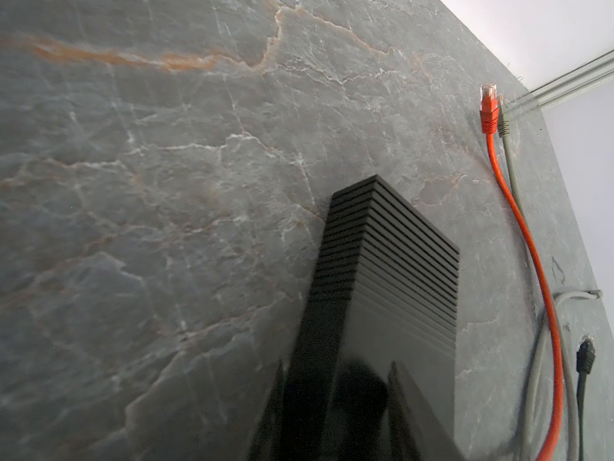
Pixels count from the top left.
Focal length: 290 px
The black plug located at column 585, row 356 is less than 20 cm from camera, true?
No.

From where this photo was taken, how far away is the desk located at column 130, row 182?
About 9.1 cm.

What distance is there between the pale grey connector located at column 504, row 125 and the desk located at column 130, row 182?
About 35.3 cm.

What distance is the pale grey connector located at column 504, row 125 from the camera at?
About 30.3 cm.

Determine whether pixel column 411, row 105 is positioned farther from the camera than pixel column 315, row 444.
Yes.

